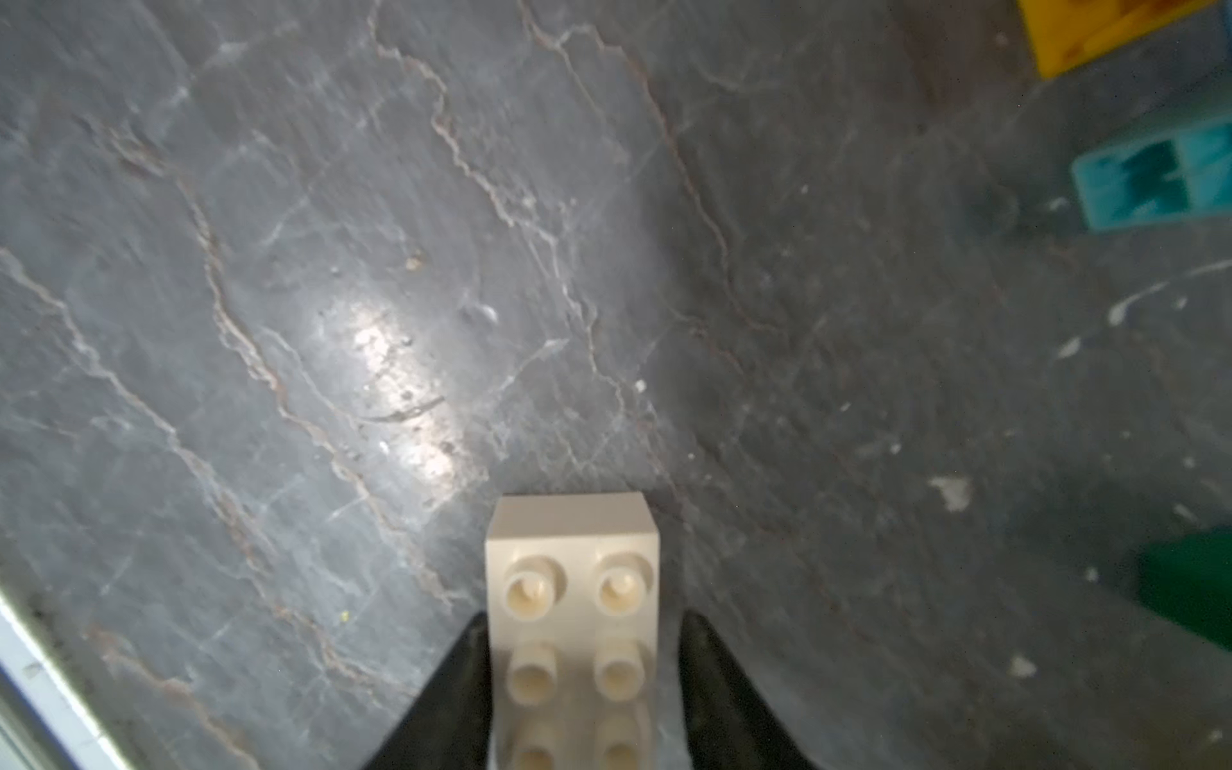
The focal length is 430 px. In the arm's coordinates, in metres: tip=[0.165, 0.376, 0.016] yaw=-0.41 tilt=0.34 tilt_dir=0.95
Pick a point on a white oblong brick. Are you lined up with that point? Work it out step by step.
White oblong brick: at (572, 585)
Going straight down, the gripper lands at: (596, 631)
Gap right in the image ≈ -0.006 m
Gap up in the image ≈ 0.020 m
Image right, in the arm's axes = (cos(yaw), sin(yaw)) = (cos(-0.41), sin(-0.41)) = (0.917, -0.399)
Image up, in the arm's axes = (-sin(yaw), cos(yaw)) = (0.399, 0.917)
Move = gap right * image right + gap up * image up = -0.006 * (0.917, -0.399) + 0.020 * (0.399, 0.917) = (0.002, 0.021) m
Goal = tip + move = (0.165, 0.376) + (0.002, 0.021) = (0.167, 0.397) m
Distance to move = sqrt(0.002^2 + 0.021^2) = 0.021 m
Lined up (within 0.02 m)? 0.021 >= 0.02, so no
